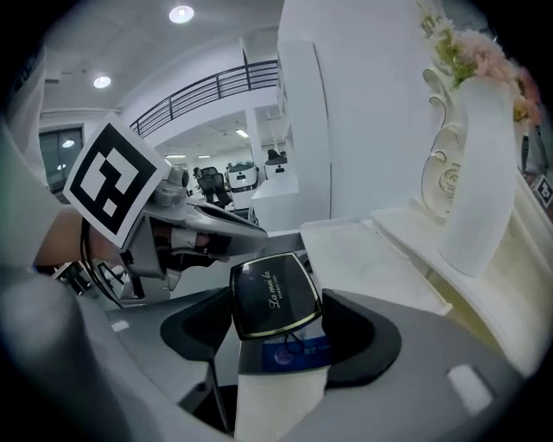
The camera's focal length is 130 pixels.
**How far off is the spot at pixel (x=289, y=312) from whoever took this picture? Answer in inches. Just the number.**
3.5

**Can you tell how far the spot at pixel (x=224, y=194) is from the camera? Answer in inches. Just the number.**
100.7

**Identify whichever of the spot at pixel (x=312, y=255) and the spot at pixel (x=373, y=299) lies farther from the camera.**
spot at pixel (x=312, y=255)

